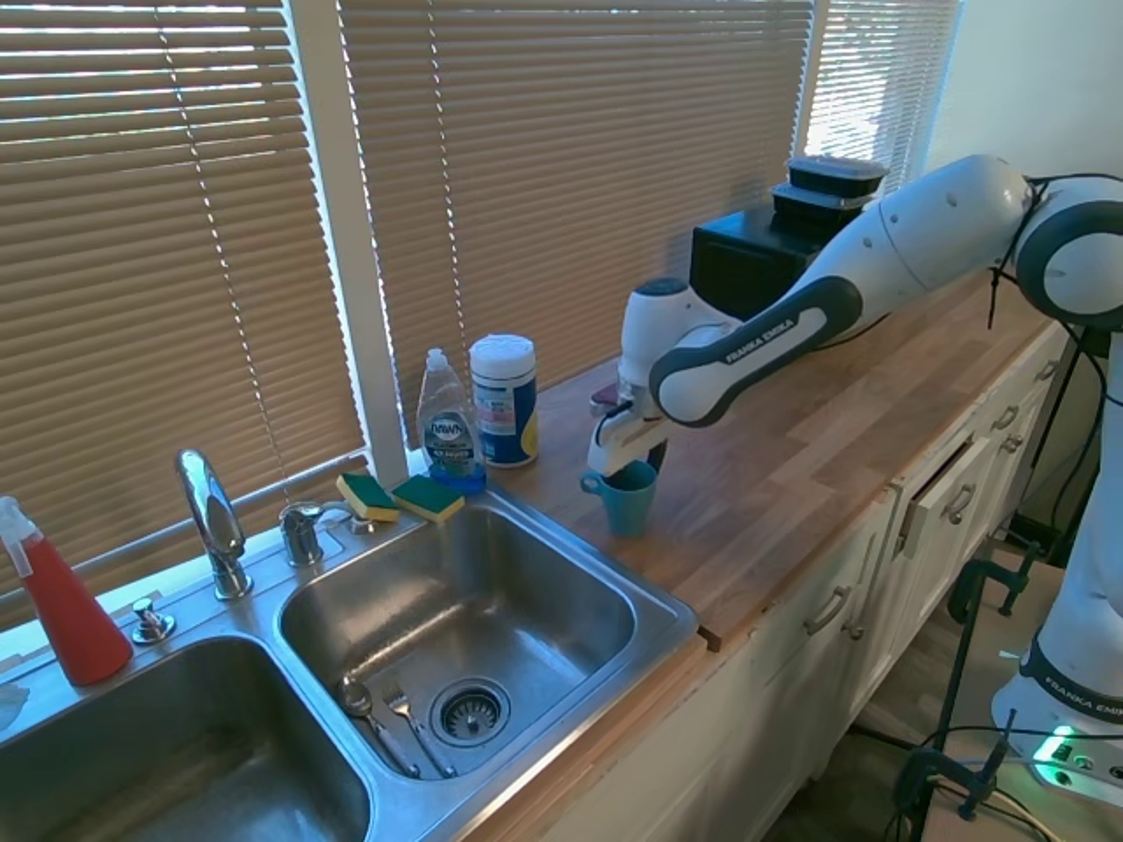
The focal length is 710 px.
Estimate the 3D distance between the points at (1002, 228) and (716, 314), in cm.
31.9
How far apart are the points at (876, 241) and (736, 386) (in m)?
0.203
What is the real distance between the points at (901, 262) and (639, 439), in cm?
41.3
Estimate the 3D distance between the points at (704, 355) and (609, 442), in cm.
20.5
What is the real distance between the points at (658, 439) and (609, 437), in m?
0.124
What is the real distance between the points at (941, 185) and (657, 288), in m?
0.330
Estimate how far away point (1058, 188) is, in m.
0.659
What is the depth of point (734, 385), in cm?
78.8
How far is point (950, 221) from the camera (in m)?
0.663
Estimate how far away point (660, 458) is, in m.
1.082
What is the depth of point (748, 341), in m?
0.763
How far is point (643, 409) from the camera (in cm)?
95.5
